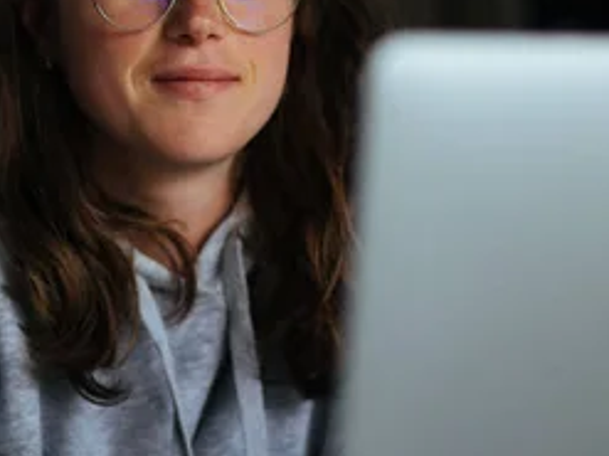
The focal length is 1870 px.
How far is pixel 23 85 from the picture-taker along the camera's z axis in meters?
1.43

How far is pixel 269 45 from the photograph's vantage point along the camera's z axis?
4.42 ft

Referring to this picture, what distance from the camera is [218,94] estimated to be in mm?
1316

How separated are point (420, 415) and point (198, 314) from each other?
30.5 inches

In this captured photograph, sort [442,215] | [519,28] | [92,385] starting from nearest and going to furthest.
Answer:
[442,215] → [92,385] → [519,28]

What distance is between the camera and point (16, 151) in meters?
1.35

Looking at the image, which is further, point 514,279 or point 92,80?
point 92,80

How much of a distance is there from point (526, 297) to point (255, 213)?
32.3 inches

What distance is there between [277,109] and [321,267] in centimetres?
17

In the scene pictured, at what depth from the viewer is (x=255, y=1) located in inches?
52.8

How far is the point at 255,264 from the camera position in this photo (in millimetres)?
1413

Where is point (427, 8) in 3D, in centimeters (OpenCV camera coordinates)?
(23, -41, 352)

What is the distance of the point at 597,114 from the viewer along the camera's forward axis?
0.62 metres

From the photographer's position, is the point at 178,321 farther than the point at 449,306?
Yes

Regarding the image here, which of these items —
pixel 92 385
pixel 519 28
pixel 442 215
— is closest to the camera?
pixel 442 215

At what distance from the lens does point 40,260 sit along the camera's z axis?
50.2 inches

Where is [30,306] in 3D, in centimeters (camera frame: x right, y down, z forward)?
(-19, 5, 126)

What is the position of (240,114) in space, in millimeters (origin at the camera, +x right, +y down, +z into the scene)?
(-45, -80, 1327)

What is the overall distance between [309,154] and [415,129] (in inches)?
35.2

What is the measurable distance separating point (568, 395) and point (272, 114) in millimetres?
867

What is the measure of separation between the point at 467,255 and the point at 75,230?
741mm

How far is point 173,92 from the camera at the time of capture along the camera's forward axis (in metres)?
1.31

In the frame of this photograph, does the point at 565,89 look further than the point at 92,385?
No
